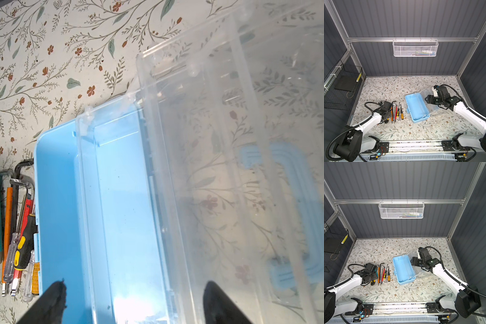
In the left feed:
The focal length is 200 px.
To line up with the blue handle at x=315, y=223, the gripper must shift right.
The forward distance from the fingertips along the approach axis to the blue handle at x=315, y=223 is 8.9 centimetres.
